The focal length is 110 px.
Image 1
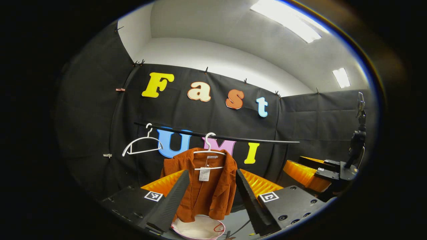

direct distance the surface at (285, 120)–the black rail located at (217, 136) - 91.8 centimetres
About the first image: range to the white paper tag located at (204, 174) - 44.9 centimetres
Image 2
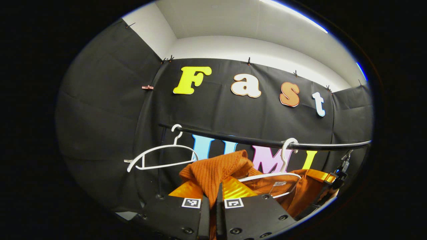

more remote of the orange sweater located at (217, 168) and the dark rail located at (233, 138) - the dark rail
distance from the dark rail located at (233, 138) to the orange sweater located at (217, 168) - 16.4 centimetres
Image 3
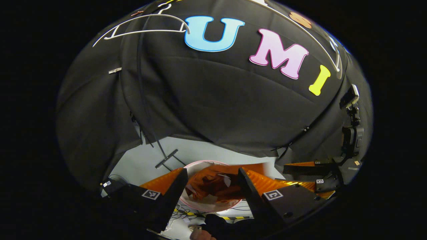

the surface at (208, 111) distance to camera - 79.0 centimetres
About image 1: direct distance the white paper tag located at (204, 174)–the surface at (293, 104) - 117.4 centimetres
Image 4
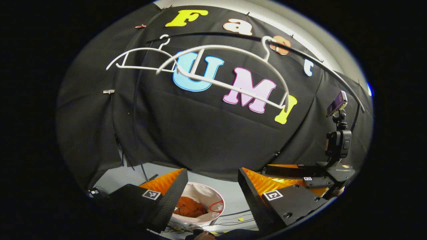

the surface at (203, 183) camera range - 101.8 centimetres
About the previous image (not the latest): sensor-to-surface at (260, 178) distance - 9.6 centimetres
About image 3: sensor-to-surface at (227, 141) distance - 105.7 centimetres
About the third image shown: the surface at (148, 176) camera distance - 83.8 centimetres
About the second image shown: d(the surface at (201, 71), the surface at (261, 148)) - 84.0 centimetres
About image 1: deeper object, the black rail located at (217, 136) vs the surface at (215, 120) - the surface at (215, 120)
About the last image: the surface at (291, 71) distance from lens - 61.0 centimetres
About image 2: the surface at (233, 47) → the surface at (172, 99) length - 129.0 centimetres
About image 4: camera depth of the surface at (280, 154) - 97.8 centimetres
